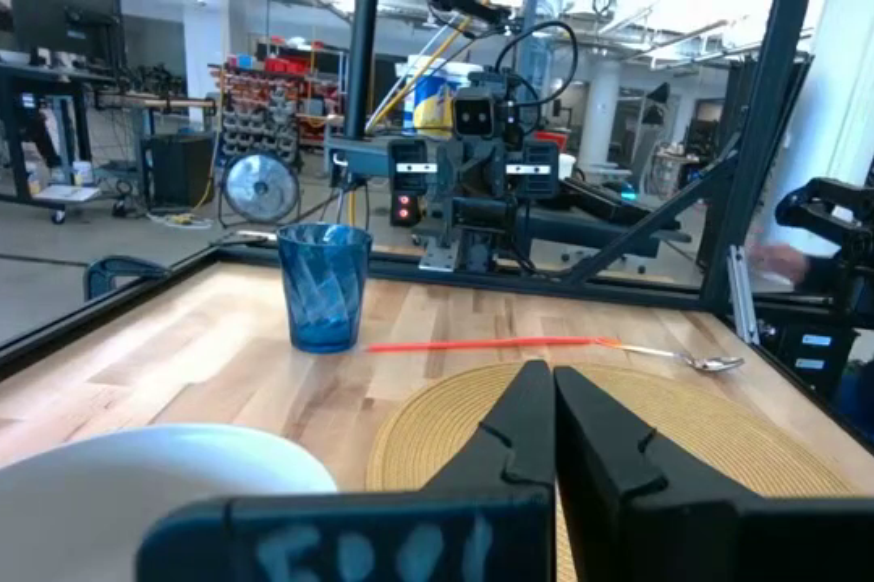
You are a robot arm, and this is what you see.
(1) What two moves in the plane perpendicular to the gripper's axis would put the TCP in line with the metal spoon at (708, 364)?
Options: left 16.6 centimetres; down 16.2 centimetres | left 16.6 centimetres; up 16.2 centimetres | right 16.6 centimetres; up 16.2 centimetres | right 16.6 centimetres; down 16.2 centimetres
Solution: right 16.6 centimetres; down 16.2 centimetres
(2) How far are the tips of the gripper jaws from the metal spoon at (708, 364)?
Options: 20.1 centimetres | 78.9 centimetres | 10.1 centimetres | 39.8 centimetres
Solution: 39.8 centimetres
